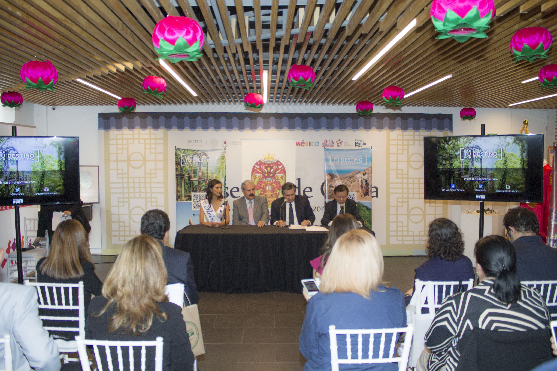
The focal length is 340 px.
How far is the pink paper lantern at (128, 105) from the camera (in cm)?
577.0
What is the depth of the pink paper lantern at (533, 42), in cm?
260.9
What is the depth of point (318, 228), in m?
4.973
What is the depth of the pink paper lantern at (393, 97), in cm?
491.0
